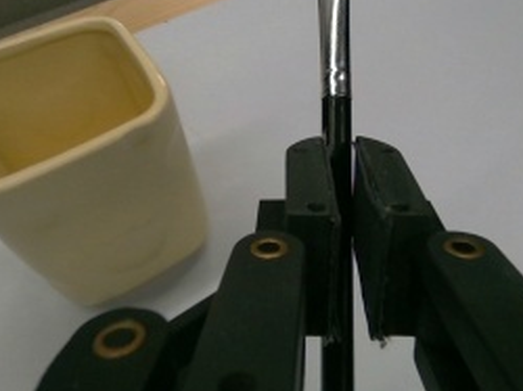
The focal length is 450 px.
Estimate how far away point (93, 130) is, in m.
0.243
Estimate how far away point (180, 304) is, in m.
0.232
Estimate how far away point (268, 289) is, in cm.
6.2
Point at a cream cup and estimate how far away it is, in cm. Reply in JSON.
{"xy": [63, 168], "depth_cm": 15.5}
